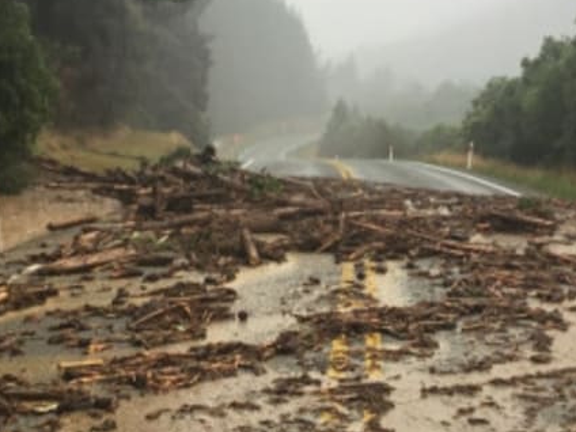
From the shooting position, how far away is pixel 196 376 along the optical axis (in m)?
6.96

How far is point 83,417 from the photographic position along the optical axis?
6.16m

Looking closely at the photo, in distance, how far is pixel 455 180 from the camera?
26867 mm

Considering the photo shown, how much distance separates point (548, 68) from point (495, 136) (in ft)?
20.6

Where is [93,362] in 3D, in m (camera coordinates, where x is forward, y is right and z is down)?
(7.29, -1.52, 1.14)

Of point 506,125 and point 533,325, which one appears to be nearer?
point 533,325

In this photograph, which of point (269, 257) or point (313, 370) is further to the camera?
point (269, 257)

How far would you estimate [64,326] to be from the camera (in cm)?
859

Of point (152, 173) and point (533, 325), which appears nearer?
point (533, 325)

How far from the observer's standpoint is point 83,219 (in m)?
15.4

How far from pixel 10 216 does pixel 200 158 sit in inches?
306

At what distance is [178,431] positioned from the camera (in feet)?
19.4

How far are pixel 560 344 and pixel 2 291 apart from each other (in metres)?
5.77

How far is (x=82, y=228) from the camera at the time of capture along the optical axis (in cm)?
1477

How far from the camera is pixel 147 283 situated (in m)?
10.6

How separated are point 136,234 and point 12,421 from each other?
7.61 metres

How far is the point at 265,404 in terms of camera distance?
6.39 metres

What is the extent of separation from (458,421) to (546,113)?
1146 inches

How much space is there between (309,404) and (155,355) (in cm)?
167

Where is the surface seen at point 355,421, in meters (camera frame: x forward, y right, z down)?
(6.00, 0.43, 1.32)

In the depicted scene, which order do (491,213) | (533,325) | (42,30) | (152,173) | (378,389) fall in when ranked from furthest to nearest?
(42,30) > (152,173) > (491,213) > (533,325) > (378,389)

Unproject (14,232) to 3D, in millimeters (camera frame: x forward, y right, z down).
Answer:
(14721, -4300, 268)

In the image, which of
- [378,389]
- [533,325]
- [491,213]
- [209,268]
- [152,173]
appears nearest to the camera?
[378,389]
